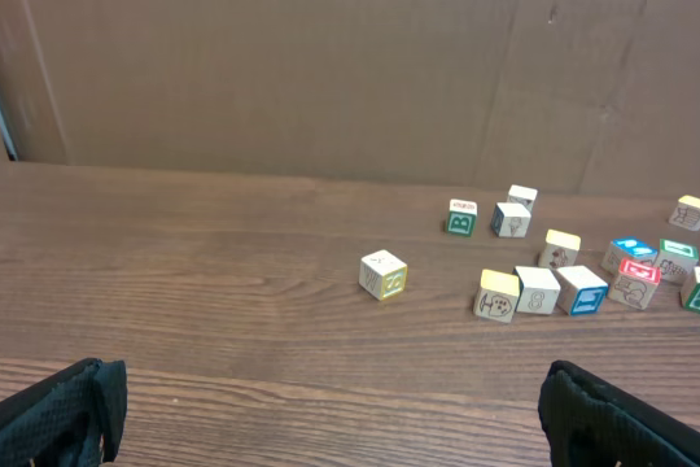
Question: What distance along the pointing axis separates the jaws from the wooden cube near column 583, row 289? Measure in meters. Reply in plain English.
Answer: The along-axis distance from the fingertips to the wooden cube near column 583, row 289 works out to 0.230m.

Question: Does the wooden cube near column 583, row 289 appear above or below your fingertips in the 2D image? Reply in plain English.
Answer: In the 2D image, the wooden cube near column 583, row 289 is above the fingertips.

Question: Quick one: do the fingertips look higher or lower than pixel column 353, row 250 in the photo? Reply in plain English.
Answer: The fingertips are lower in the photo.

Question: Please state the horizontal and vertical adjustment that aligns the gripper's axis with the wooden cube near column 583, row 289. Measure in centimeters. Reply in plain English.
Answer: In the tool frame, pointing the fingers straight at the wooden cube near column 583, row 289 calls for a shift of 22.9cm right and 12.8cm down.

